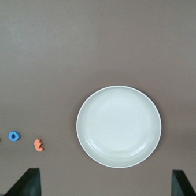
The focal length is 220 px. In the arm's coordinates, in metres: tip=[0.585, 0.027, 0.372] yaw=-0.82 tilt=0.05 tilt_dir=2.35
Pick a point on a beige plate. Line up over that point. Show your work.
Beige plate: at (118, 126)
Going straight down, the gripper lands at: (125, 100)
Gap right in the picture ~ -0.017 m
Gap up in the picture ~ -0.065 m
Picture right, in the arm's axes = (cos(yaw), sin(yaw)) = (cos(-0.82), sin(-0.82)) = (0.682, -0.731)
Picture up, in the arm's axes = (-sin(yaw), cos(yaw)) = (0.731, 0.682)
Move = gap right * picture right + gap up * picture up = -0.017 * (0.682, -0.731) + (-0.065) * (0.731, 0.682) = (-0.059, -0.032) m
New position = tip + move = (0.585, 0.027) + (-0.059, -0.032) = (0.526, -0.005) m
Length of the move = sqrt((-0.059)**2 + (-0.032)**2) = 0.067 m
Lined up already (within 0.02 m)? 0.067 >= 0.02, so no
